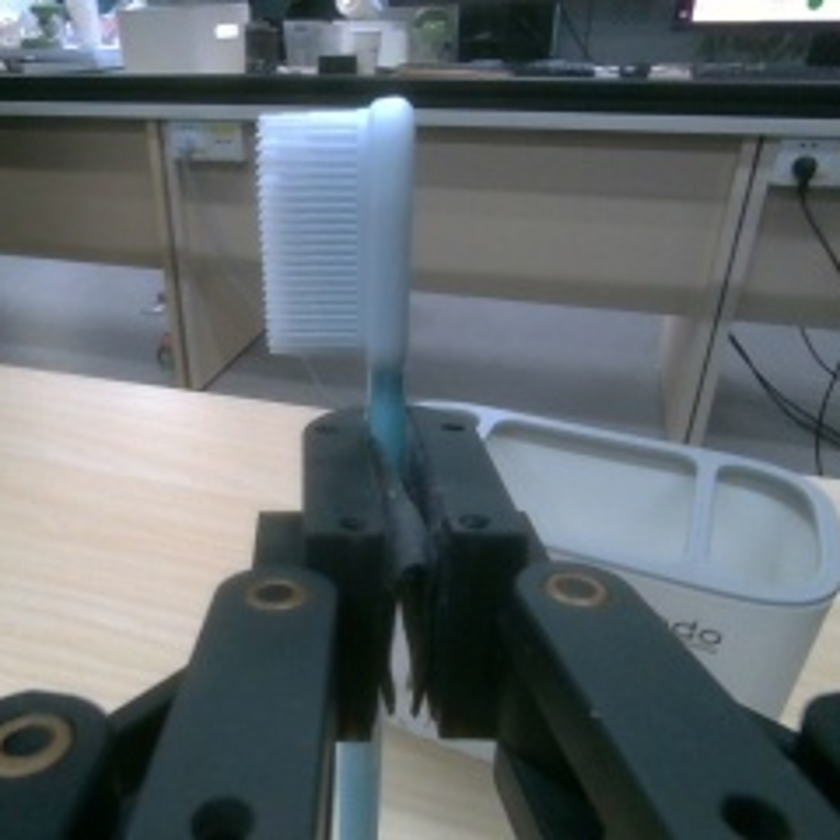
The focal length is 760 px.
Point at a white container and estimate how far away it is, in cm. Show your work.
Pixel: (176, 40)
Opposite edges: (120, 38), (243, 38)
Span in the image = 243 − 120 = 123 px
Actual span ≈ 25.4 cm
Depth = focal length × actual span ÷ span in the image = 760 × 25.4 ÷ 123 = 156.9 cm
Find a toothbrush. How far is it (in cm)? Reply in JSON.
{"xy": [334, 152], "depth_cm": 9.0}
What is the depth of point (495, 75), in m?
1.029
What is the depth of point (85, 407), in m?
0.548
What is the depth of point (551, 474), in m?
0.290
